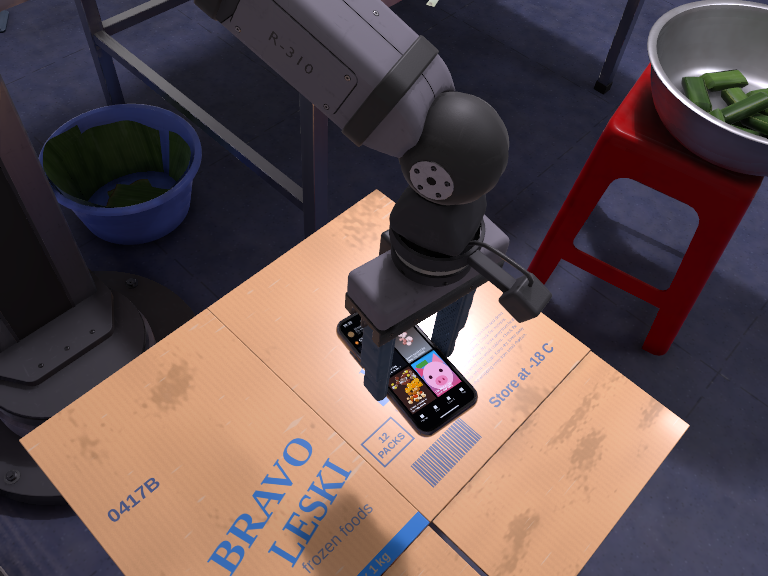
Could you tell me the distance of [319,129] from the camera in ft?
3.501

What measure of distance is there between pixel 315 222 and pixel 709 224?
690mm

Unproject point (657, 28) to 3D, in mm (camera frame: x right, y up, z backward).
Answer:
(469, 445, -1193)

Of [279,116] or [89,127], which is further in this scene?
[279,116]

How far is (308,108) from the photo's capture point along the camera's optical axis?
1032 mm

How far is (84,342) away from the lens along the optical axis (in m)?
1.223

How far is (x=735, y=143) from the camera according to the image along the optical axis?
3.523ft

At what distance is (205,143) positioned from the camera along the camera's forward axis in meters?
1.760

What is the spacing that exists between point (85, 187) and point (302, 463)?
1082 mm

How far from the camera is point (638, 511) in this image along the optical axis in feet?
4.176

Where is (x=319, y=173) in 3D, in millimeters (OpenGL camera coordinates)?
(-106, 188, -1142)

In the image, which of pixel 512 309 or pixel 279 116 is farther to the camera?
pixel 279 116

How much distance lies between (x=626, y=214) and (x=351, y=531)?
1.224m

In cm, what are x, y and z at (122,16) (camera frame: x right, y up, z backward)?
(-56.7, 58.9, -151.1)

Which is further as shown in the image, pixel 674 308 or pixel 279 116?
pixel 279 116

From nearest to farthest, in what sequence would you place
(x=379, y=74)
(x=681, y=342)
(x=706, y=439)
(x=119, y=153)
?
1. (x=379, y=74)
2. (x=706, y=439)
3. (x=681, y=342)
4. (x=119, y=153)

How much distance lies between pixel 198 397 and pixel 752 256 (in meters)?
1.387

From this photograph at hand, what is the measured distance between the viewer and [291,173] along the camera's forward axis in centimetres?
171.8

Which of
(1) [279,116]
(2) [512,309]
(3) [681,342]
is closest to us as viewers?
(2) [512,309]

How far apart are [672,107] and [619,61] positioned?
2.871ft

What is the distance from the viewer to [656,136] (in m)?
1.206

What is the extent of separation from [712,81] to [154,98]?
1344 mm

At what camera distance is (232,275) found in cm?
152.3
